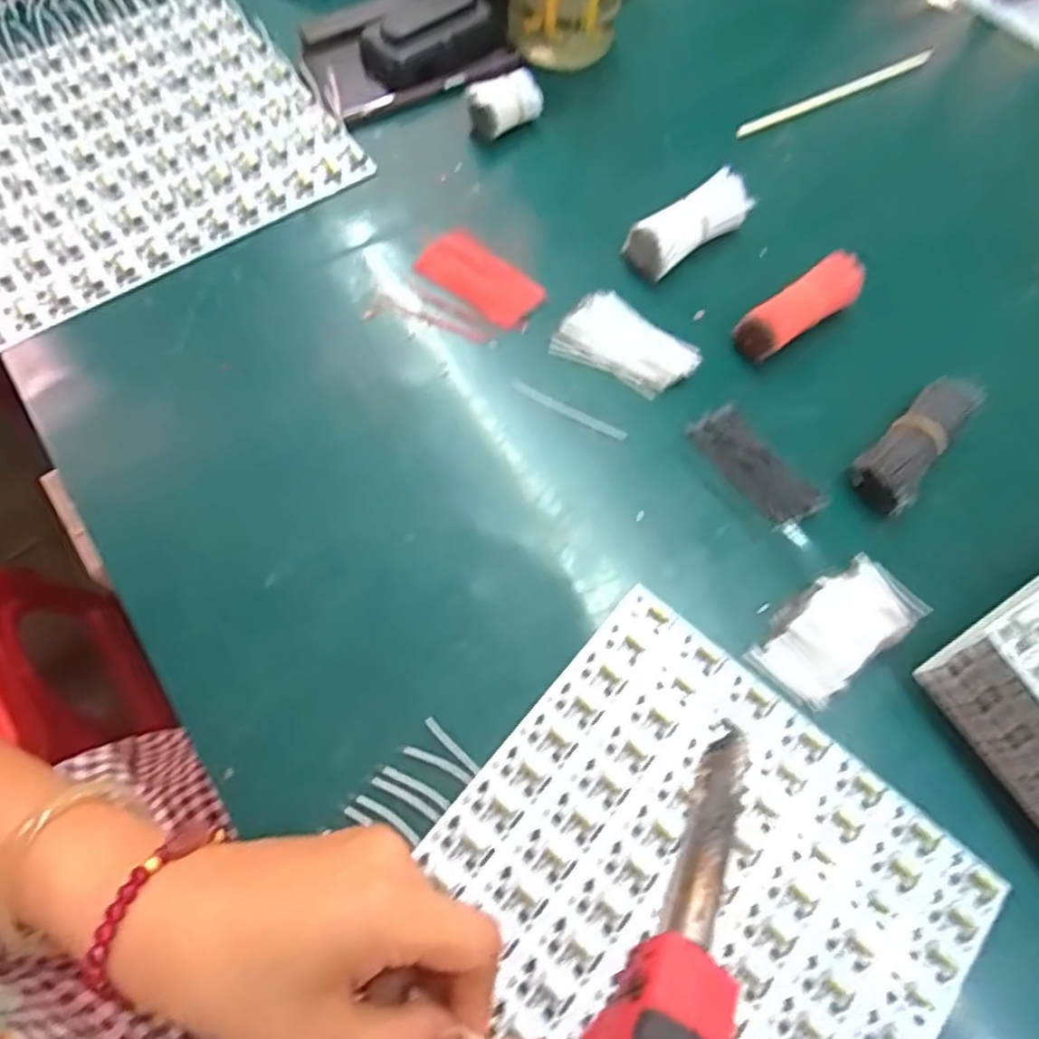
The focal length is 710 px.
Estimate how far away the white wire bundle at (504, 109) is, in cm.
53.9
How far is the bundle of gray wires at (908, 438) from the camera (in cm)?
44.9
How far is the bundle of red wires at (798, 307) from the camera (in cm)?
48.1
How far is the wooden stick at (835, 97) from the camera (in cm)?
57.3
